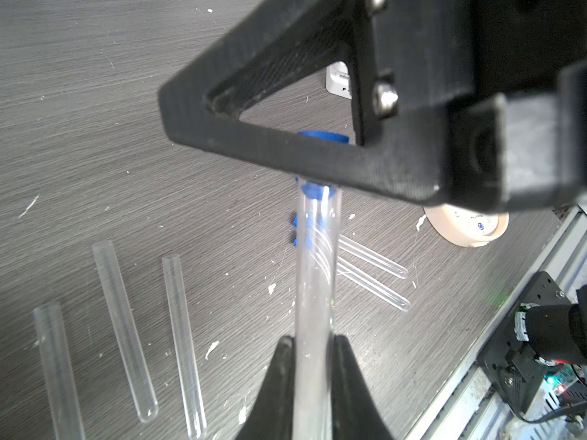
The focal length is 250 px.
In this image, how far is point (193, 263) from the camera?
0.862 ft

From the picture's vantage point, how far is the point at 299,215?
8.0cm

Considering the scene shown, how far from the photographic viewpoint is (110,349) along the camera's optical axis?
223 mm

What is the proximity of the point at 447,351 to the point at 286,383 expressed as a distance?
0.313 m

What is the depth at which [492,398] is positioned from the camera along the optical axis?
288 mm

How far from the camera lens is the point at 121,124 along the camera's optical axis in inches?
11.69

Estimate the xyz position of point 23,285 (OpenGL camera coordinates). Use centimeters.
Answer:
(-23.0, -5.2, -22.4)

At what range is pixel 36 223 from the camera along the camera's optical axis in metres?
0.242

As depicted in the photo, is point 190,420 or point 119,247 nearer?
point 190,420

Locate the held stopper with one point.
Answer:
(323, 136)

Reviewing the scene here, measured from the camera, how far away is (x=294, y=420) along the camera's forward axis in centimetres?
8.8

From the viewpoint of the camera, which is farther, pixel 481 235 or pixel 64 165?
pixel 481 235

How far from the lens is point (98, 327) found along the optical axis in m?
0.226

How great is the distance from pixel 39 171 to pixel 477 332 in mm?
532

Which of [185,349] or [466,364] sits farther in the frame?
[466,364]

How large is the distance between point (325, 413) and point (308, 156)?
86 mm

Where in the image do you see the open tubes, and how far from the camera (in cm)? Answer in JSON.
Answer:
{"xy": [123, 327], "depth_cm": 22.8}

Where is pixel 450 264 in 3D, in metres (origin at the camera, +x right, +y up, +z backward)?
(0.225, -0.059, -0.342)

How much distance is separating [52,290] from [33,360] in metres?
0.050
